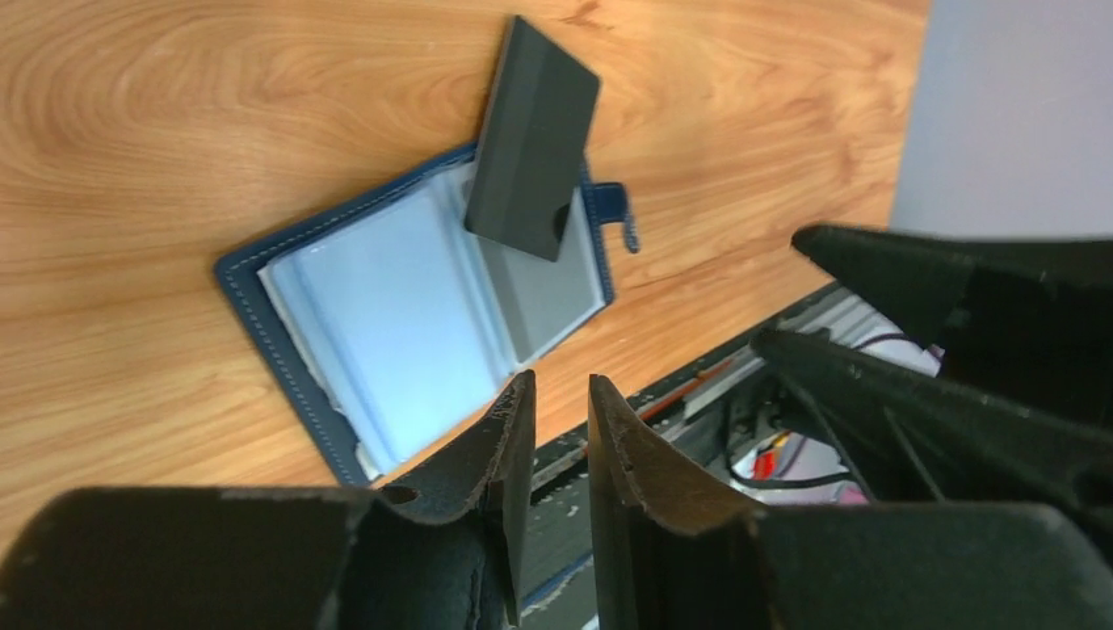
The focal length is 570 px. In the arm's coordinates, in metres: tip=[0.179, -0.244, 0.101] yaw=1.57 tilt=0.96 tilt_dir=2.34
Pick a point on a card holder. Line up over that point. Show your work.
Card holder: at (461, 309)
Going straight down, the gripper lands at: (399, 322)
Offset right in the picture ≈ 0.027 m
Offset up in the picture ≈ 0.000 m
Picture right, in the arm's axes = (cos(yaw), sin(yaw)) = (cos(1.57), sin(1.57)) = (0.001, 1.000)
Picture up, in the arm's axes = (-sin(yaw), cos(yaw)) = (-1.000, 0.001)
Move = offset right × picture right + offset up × picture up = 0.027 × (0.001, 1.000) + 0.000 × (-1.000, 0.001) = (0.000, 0.027) m
Goal = tip + move = (0.179, -0.244) + (0.000, 0.027) = (0.179, -0.217) m
Distance to move = √(0.000² + 0.027²) = 0.027 m
Lined up before moving (within 0.02 m)? 0.027 ≥ 0.02, so no
